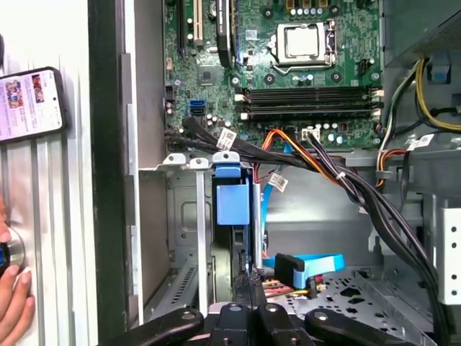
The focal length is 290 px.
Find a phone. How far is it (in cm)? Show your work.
Pixel: (29, 105)
Endpoints: (24, 72), (35, 135)
Span in the image = sqrt((35 - 24)**2 + (135 - 72)**2) = 64 px
Actual span ~ 7.6 cm
Depth = focal length * actual span / span in the image = 290 * 7.6 / 64 = 34.4 cm
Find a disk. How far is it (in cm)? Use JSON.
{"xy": [233, 216], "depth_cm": 18.7}
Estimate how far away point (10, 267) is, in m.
0.338
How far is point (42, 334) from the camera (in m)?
0.358
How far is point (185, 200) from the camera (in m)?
0.343
